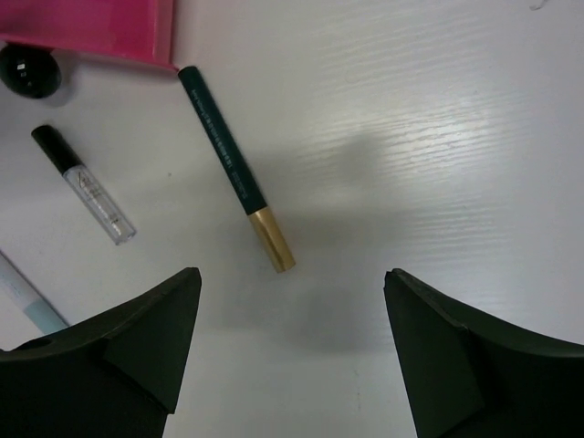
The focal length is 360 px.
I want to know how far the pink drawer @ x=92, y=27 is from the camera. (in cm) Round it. Roughly 21 centimeters.
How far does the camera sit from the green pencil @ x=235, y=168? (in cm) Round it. It's about 21 centimeters away.
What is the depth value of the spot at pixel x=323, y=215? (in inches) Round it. Somewhere near 8 inches.
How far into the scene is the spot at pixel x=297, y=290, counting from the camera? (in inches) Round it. 9 inches or so.
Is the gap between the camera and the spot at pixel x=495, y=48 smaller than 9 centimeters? no
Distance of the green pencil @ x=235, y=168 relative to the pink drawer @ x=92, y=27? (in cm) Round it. About 12 centimeters, straight-line.
